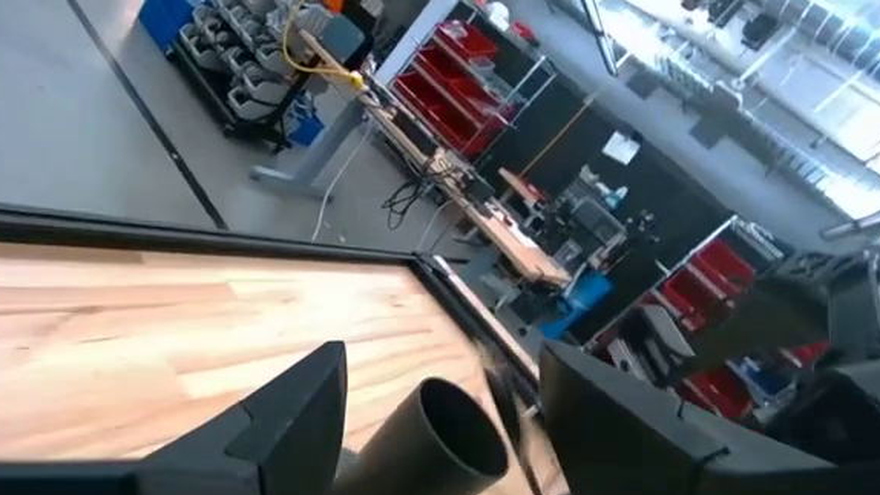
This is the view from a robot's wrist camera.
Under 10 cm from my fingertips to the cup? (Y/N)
N.
